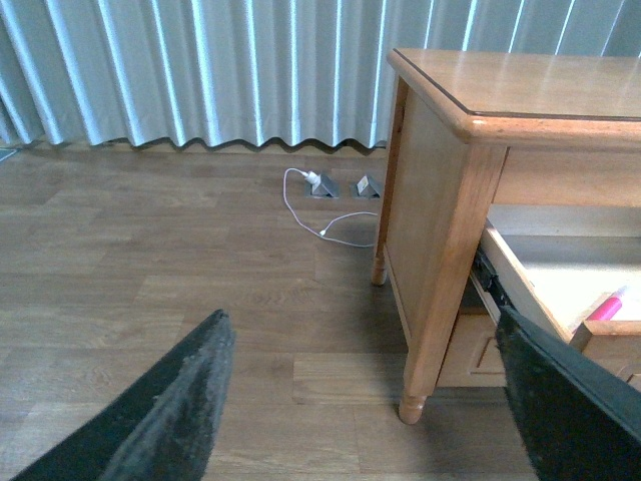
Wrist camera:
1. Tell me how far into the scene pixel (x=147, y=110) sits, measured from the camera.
~5.2 feet
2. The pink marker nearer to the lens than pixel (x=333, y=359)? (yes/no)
Yes
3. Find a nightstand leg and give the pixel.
(x=413, y=406)
